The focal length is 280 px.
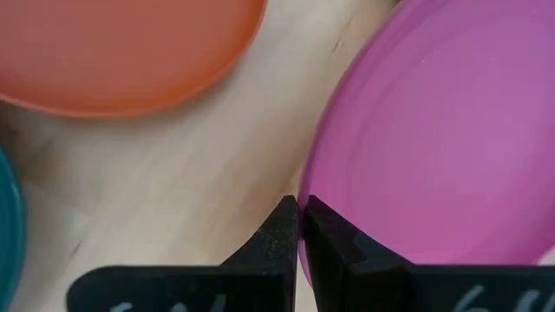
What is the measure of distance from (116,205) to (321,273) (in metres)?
0.148

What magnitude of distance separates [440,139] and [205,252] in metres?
0.155

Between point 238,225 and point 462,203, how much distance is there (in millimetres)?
134

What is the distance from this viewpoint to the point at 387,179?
0.123 metres

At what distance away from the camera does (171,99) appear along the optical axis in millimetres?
168

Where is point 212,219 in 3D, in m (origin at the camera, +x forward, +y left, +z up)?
(0.192, 0.043, -0.042)

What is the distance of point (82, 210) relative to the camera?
0.557ft

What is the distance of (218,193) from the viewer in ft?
0.637

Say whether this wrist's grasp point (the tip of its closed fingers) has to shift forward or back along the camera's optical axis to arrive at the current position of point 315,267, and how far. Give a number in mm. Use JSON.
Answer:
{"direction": "back", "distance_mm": 25}

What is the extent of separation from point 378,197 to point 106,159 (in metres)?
0.160

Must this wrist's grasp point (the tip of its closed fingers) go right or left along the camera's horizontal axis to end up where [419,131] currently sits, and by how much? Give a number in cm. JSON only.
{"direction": "right", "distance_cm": 5.0}

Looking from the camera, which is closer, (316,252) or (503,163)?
(316,252)

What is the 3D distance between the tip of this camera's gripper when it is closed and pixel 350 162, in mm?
27

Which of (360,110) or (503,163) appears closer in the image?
(360,110)

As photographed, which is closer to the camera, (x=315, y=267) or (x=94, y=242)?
(x=315, y=267)

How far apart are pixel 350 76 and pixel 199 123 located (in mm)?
123

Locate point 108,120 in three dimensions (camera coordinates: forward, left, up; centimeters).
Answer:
(17.6, 10.5, 2.3)

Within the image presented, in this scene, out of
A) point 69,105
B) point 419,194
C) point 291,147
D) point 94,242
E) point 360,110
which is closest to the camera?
point 360,110

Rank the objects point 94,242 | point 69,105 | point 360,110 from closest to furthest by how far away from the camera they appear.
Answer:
point 360,110 < point 69,105 < point 94,242

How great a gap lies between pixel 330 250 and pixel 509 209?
0.139 m

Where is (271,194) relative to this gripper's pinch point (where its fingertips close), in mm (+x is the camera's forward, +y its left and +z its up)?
(96, 14, -8)

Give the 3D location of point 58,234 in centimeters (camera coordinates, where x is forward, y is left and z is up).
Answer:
(16.5, 12.9, -4.5)

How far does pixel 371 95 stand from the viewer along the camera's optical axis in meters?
0.108

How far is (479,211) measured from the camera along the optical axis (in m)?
0.145

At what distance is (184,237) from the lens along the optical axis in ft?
0.611

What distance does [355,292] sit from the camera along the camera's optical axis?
55mm

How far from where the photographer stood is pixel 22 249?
14.2 cm
